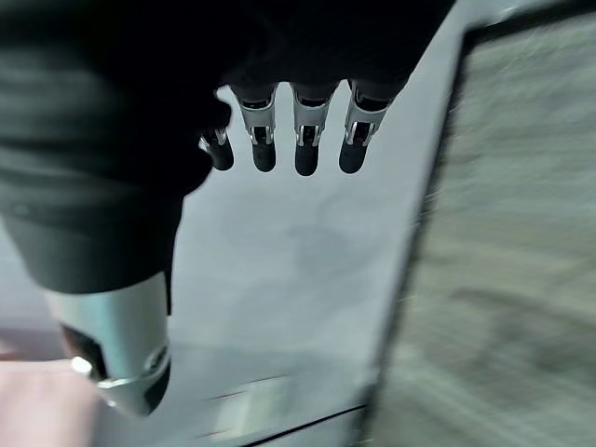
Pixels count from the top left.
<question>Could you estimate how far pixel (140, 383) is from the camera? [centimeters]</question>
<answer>8.0cm</answer>
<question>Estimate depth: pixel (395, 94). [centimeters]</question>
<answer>11.0cm</answer>
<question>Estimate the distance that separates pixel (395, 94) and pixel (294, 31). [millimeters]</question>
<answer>55mm</answer>
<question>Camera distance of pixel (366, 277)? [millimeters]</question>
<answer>598mm</answer>
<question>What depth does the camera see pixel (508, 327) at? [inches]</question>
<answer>20.6in</answer>
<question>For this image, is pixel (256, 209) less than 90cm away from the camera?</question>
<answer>Yes</answer>
